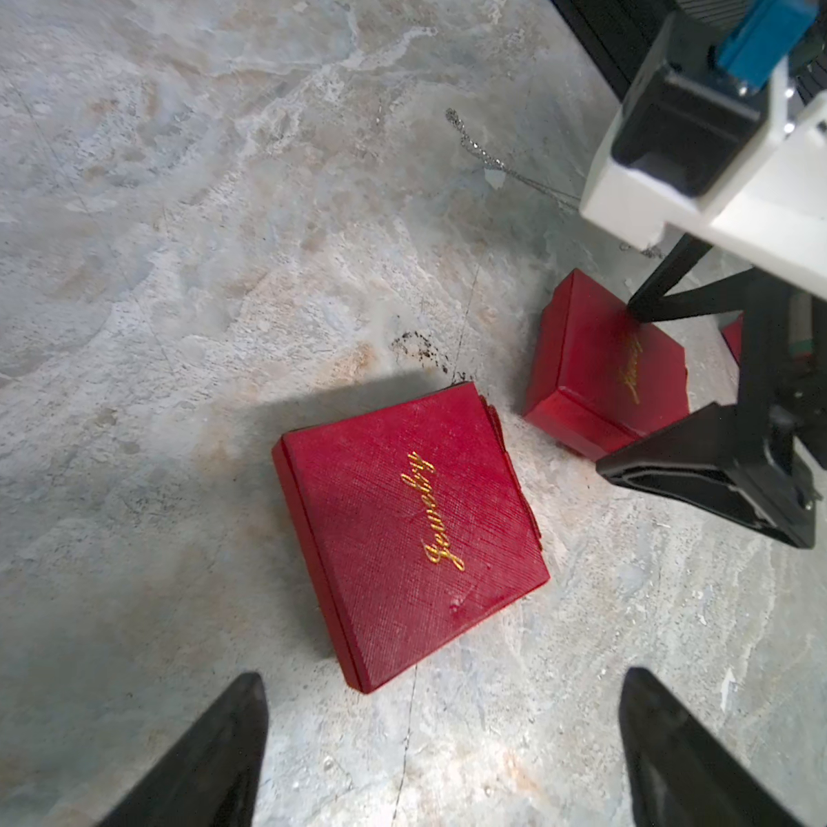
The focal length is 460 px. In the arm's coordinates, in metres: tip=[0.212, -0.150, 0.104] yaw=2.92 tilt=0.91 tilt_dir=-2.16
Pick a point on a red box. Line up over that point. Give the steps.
Red box: at (412, 518)
Going straight down, the gripper lands at: (358, 657)
Offset right in the image ≈ 0.017 m
Offset up in the image ≈ 0.043 m
Image right, in the arm's axes = (cos(yaw), sin(yaw)) = (cos(2.92), sin(2.92)) = (-0.976, 0.220)
Image up, in the arm's axes = (-sin(yaw), cos(yaw)) = (-0.220, -0.976)
Move = offset right * image right + offset up * image up = 0.017 * (-0.976, 0.220) + 0.043 * (-0.220, -0.976) = (-0.026, -0.038) m
Goal = tip + move = (0.212, -0.150) + (-0.026, -0.038) = (0.186, -0.188) m
Length of the move = sqrt((-0.026)^2 + (-0.038)^2) = 0.046 m
Lined up already (within 0.02 m)? 0.046 >= 0.02, so no
